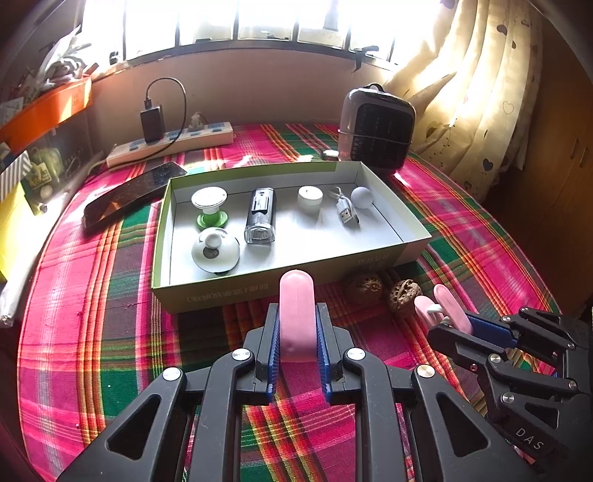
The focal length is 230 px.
Query: In the camera's frame, with x right, y down, z forward, what is the (x, y, z) position of the black light in inches?
Result: (-1.3, -1.3, 8.0)
Query: What are the camera-frame x, y, z coordinates of the pink oblong clip, in inches? The axes are x right, y down, z forward.
Result: (0.0, 0.8, 4.4)
Query: where is the small heater relative to the camera? answer as x, y, z in inches, using x right, y down, z forward.
Result: (4.5, -6.9, 11.1)
Query: Where in 3D space is the white ball, relative to the camera? Use the camera axes x right, y down, z forward and give the answer in inches.
Result: (2.9, -2.5, 9.9)
Query: pos of the power strip relative to cam, x right, y down, z forward, in inches
Result: (-7.1, -7.8, 13.5)
Query: Provide the 3D position vector of the phone in the camera's frame, axes x right, y down, z forward, in inches.
Result: (-8.5, -2.9, 9.1)
